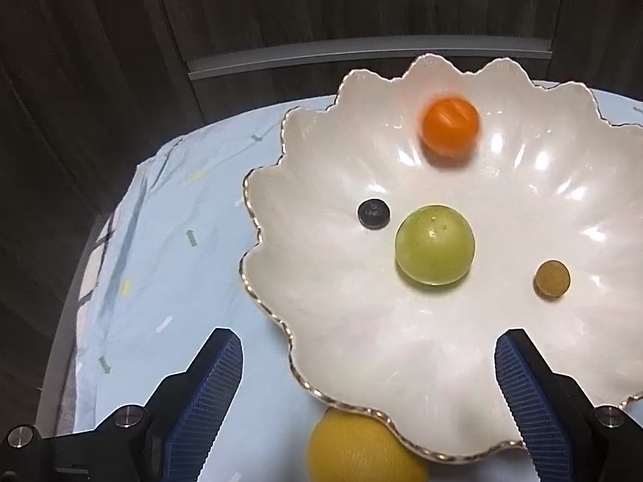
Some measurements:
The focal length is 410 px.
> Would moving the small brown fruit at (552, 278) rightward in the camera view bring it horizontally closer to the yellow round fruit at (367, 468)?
No
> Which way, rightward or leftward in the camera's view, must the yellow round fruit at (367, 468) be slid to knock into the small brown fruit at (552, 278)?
Rightward
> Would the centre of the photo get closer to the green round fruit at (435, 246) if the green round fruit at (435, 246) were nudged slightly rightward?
No
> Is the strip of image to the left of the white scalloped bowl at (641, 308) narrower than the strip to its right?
No
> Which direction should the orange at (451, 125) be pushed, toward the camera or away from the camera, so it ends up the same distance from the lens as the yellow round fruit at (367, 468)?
Toward the camera
